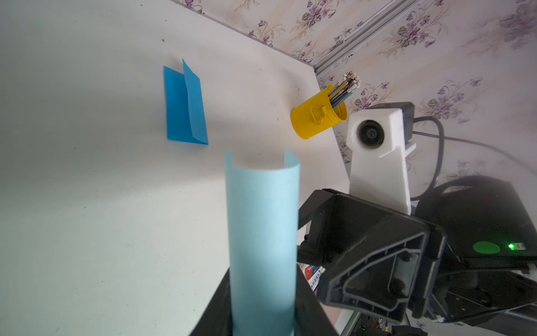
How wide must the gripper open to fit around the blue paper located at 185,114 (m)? It measures about 0.058 meters.
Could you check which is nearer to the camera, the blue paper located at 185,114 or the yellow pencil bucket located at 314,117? The blue paper sits closer.
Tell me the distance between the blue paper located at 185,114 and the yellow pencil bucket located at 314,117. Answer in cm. Estimated: 30.2 centimeters.
